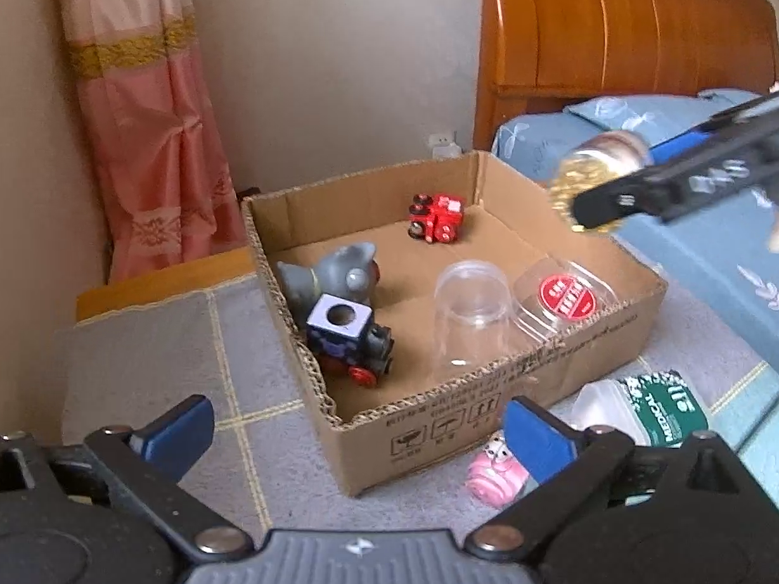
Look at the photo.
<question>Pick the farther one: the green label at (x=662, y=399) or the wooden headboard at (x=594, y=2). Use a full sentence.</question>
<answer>Of the green label at (x=662, y=399) and the wooden headboard at (x=594, y=2), the one with the larger depth is the wooden headboard.</answer>
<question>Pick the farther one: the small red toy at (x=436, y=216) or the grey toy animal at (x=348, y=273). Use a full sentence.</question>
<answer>Of the small red toy at (x=436, y=216) and the grey toy animal at (x=348, y=273), the one with the larger depth is the small red toy.</answer>
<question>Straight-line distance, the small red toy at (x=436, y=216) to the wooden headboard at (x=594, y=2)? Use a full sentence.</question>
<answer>Measured point to point, the small red toy at (x=436, y=216) and the wooden headboard at (x=594, y=2) are 106.3 centimeters apart.</answer>
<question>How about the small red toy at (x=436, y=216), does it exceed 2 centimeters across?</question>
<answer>Yes</answer>
